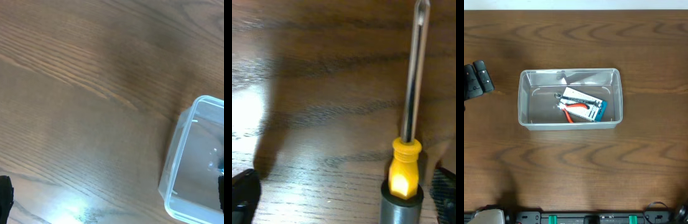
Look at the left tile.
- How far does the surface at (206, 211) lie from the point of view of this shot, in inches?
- Approximately 13.5 inches
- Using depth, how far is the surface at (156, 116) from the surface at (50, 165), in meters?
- Approximately 0.220 meters
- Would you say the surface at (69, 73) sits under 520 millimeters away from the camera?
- Yes
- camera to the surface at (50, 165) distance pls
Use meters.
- Approximately 0.376 meters
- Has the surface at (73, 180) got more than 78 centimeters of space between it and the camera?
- No
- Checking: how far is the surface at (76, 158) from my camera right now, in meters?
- Approximately 0.379 meters
